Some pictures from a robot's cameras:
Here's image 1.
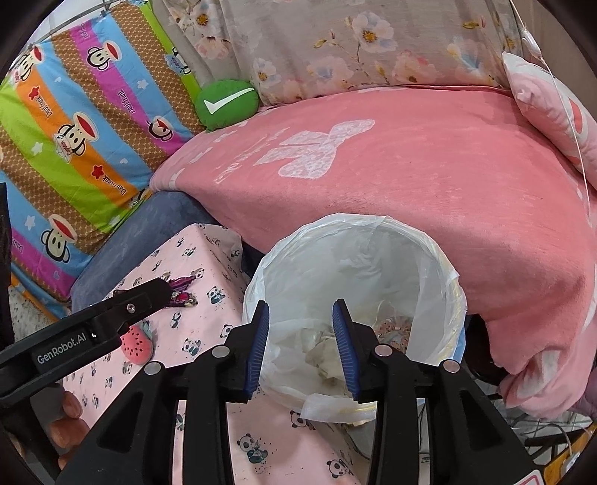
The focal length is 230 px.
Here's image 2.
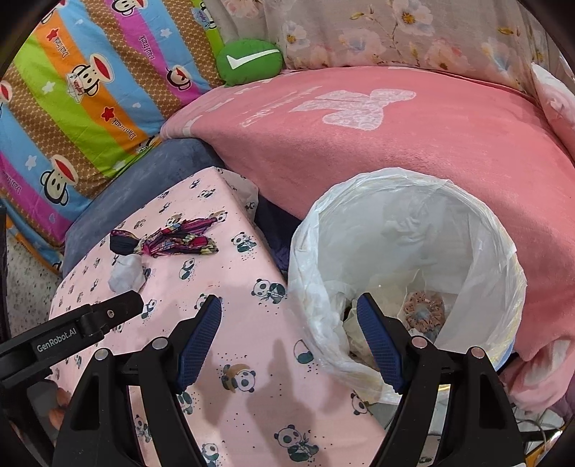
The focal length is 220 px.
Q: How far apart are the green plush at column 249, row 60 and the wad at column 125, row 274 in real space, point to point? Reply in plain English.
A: The wad at column 125, row 274 lies at a distance from the green plush at column 249, row 60 of about 1.154m.
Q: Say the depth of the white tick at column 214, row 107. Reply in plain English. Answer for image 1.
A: The depth at the white tick at column 214, row 107 is 1.005m.
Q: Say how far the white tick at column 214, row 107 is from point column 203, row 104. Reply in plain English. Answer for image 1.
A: Going straight from the white tick at column 214, row 107 to point column 203, row 104 covers 0.075m.
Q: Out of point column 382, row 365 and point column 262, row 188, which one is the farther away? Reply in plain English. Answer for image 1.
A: In terms of distance to the camera, between point column 382, row 365 and point column 262, row 188 the larger belongs to point column 262, row 188.
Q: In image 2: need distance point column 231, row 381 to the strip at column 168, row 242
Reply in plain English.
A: Straight-line distance, point column 231, row 381 to the strip at column 168, row 242: 0.206m.
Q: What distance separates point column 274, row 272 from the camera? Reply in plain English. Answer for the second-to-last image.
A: In camera coordinates, point column 274, row 272 has a depth of 0.311m.
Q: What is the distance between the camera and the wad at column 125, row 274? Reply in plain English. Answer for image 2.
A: By my estimate, the wad at column 125, row 274 is 0.253m from the camera.
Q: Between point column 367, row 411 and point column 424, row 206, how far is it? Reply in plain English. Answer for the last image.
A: Point column 424, row 206 and point column 367, row 411 sit about 0.256m from each other.
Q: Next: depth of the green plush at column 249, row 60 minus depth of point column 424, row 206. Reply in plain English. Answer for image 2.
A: The depth gap between point column 424, row 206 and the farther green plush at column 249, row 60 is 0.597m.
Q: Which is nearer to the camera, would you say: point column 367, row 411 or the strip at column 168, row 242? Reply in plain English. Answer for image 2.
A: Out of point column 367, row 411 and the strip at column 168, row 242, closest to the camera is point column 367, row 411.
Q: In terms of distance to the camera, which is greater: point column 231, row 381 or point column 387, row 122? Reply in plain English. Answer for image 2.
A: Looking at point column 231, row 381 and point column 387, row 122, the one further back is point column 387, row 122.
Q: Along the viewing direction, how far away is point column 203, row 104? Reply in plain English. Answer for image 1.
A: Point column 203, row 104 sits 0.998m from the camera.
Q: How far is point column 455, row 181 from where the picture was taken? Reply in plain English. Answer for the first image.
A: The distance from the camera to point column 455, row 181 is 0.265m.
